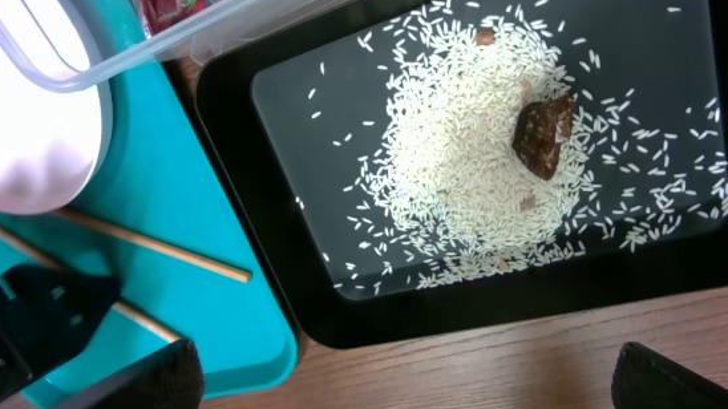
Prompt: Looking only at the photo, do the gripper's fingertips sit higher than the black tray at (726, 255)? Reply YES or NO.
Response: NO

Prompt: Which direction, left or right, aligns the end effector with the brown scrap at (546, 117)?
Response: right

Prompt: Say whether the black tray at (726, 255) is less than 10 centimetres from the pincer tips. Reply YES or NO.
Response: NO

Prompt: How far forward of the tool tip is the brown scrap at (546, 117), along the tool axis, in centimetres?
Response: 14.5

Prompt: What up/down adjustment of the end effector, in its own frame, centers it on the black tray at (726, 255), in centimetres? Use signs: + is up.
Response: -5.1

